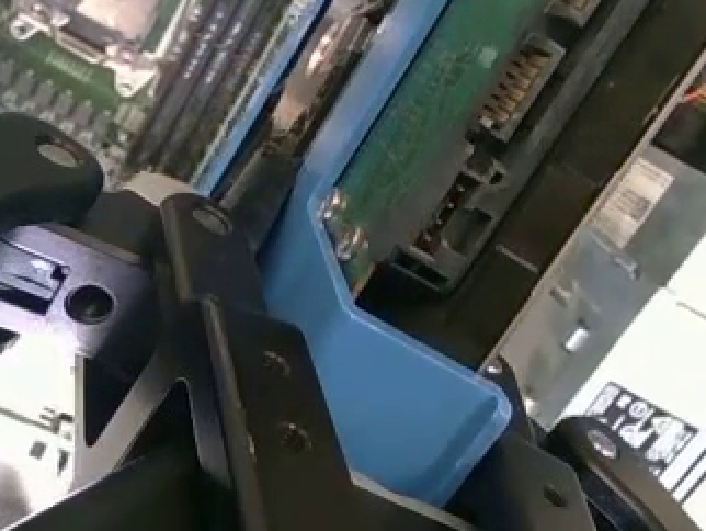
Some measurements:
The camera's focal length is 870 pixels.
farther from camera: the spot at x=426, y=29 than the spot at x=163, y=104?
No.

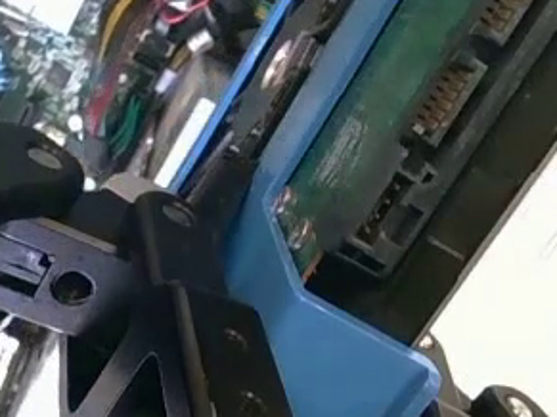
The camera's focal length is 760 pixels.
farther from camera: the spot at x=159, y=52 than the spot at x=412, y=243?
Yes.

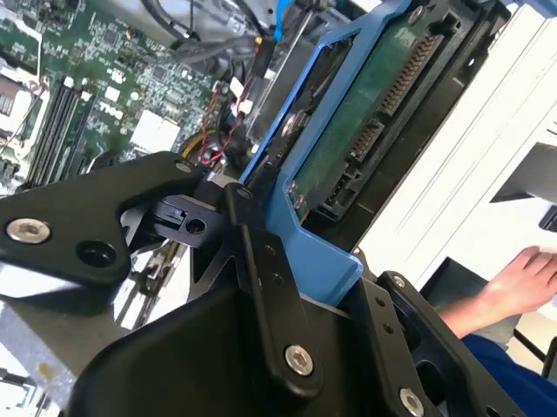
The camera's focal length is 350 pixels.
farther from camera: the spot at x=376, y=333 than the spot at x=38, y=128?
No.

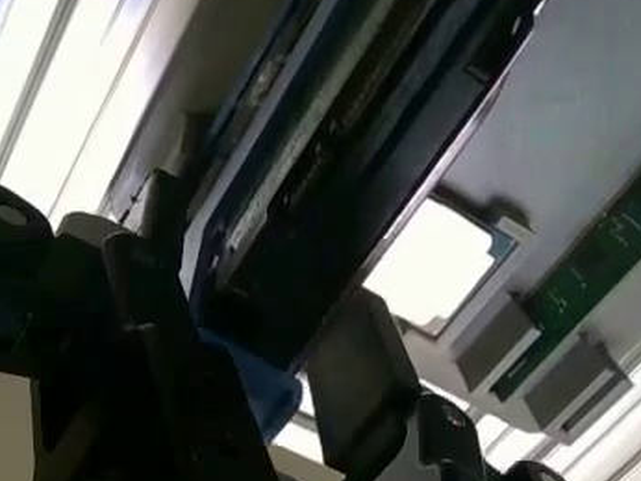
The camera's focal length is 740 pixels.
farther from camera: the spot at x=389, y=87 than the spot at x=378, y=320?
No.

